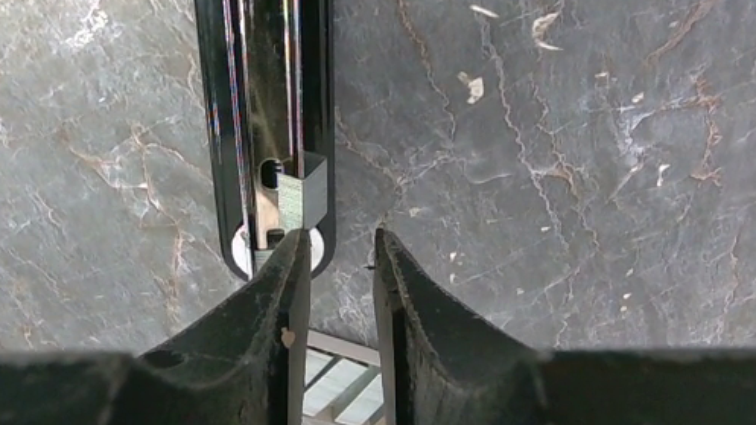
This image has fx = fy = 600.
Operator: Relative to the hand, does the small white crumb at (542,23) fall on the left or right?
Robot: Right
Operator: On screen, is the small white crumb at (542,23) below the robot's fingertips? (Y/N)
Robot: N
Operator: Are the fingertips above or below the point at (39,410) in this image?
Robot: Above
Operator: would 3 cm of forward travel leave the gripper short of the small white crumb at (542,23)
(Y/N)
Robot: Y
